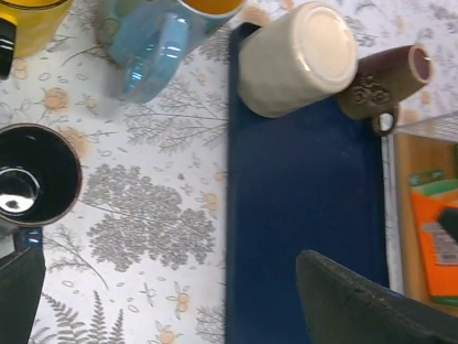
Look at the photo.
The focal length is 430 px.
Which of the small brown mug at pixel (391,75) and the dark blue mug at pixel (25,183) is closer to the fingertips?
dark blue mug

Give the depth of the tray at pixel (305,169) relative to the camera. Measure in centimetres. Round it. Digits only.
47

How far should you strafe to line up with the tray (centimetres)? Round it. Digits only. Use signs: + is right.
+14

